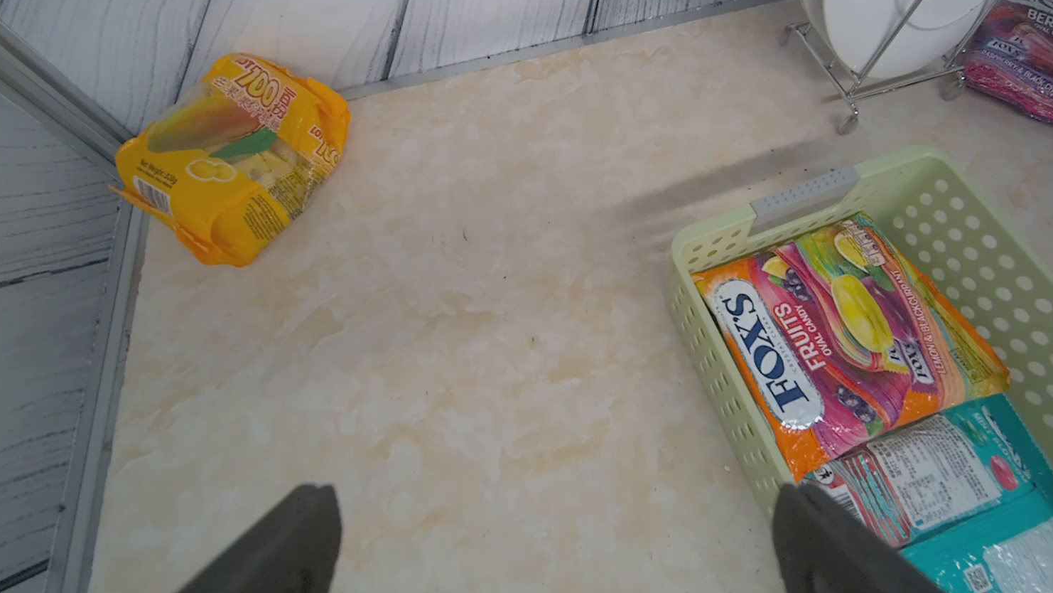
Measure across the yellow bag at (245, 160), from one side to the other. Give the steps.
True size ~ 13.9 cm
Opposite edges: (182, 97), (299, 213)
Size in pixels = sqrt((299 - 182)**2 + (213 - 97)**2) = 165 px
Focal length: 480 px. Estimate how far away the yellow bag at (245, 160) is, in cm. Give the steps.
Distance from the camera = focal length * true size / size in pixels = 480 * 13.9 / 165 = 40.4 cm
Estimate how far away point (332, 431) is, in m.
0.345
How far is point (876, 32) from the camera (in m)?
0.386
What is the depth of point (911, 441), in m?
0.294
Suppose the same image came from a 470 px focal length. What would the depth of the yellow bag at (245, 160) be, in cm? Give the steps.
Distance from the camera = focal length * true size / size in pixels = 470 * 13.9 / 165 = 39.6 cm
